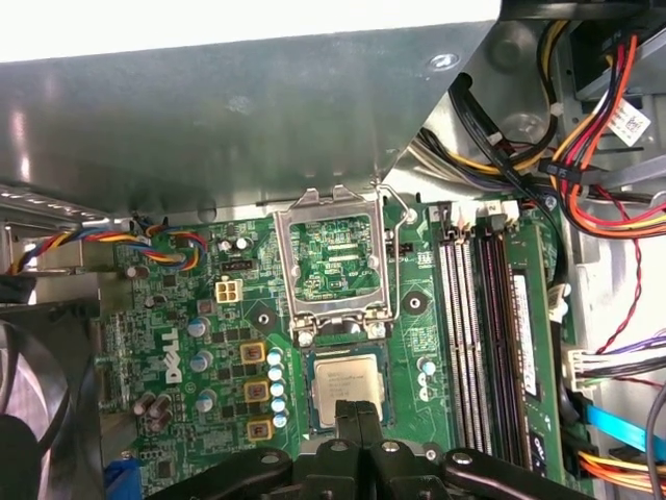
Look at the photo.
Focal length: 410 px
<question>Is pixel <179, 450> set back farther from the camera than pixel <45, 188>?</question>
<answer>yes</answer>
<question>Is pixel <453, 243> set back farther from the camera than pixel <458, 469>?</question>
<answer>yes</answer>
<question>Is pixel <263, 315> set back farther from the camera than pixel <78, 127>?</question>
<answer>yes</answer>
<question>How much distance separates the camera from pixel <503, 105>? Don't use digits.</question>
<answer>twenty-two centimetres</answer>
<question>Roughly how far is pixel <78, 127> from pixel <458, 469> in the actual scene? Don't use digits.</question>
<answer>twelve centimetres</answer>
